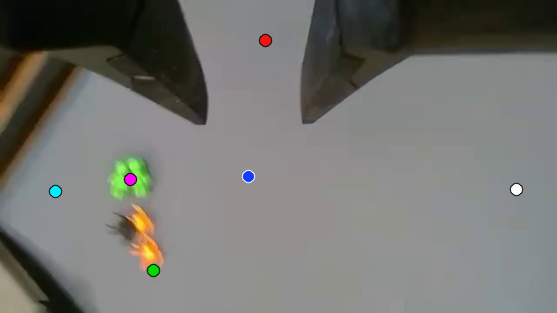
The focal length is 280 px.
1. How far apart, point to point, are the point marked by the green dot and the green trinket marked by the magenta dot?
The distance is about 9.3 centimetres.
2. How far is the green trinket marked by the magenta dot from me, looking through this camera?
About 27.0 centimetres from the camera.
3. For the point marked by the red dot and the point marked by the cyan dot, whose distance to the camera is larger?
The point marked by the cyan dot lies farther out.
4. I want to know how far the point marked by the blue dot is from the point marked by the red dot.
Looks like 11.6 centimetres.
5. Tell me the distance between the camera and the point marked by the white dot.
The point marked by the white dot sits about 20.1 centimetres away.
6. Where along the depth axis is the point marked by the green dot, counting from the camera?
Looks like 27.7 centimetres.
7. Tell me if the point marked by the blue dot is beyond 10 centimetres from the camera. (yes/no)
Yes.
